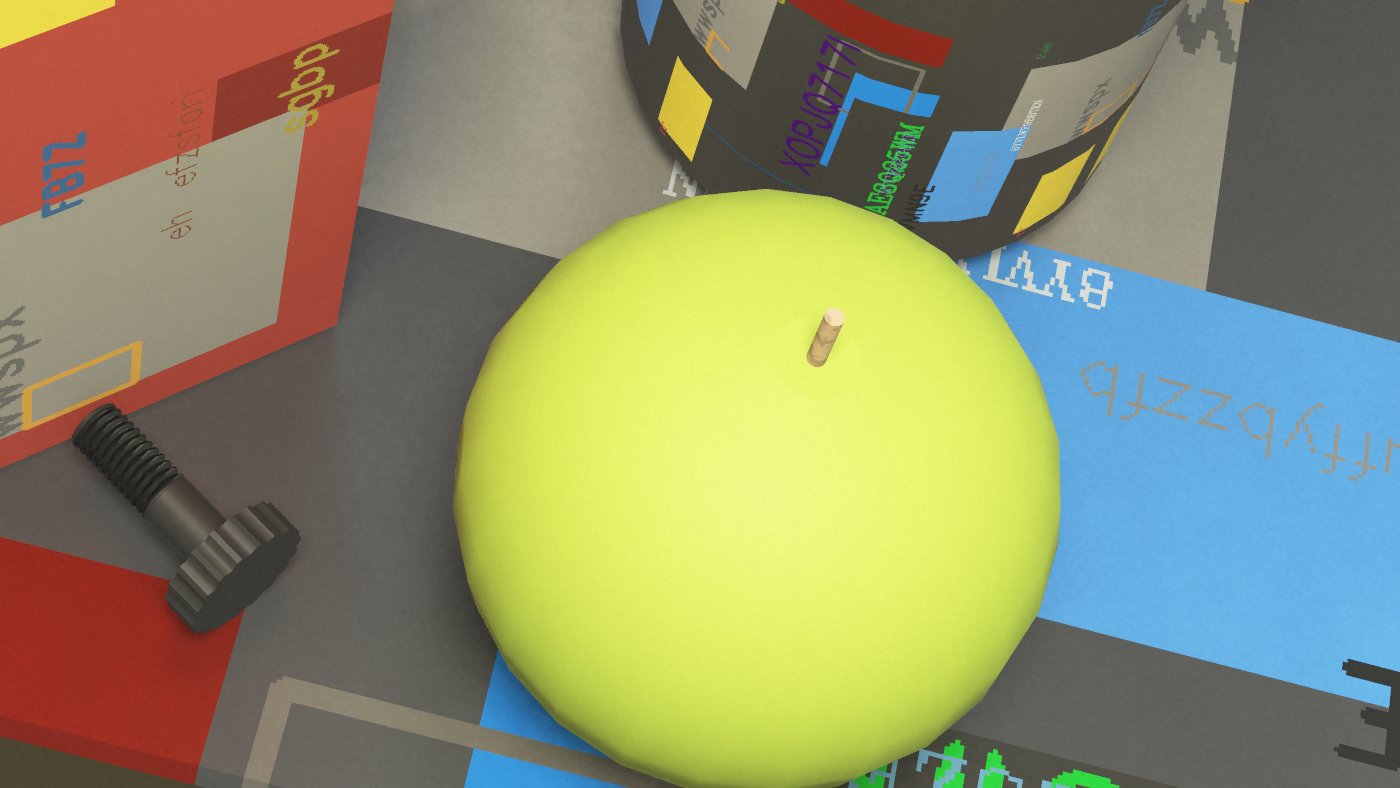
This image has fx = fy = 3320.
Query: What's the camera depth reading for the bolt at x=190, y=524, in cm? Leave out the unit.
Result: 44.1
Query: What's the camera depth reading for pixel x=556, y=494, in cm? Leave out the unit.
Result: 40.2
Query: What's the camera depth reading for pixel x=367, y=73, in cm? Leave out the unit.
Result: 41.5
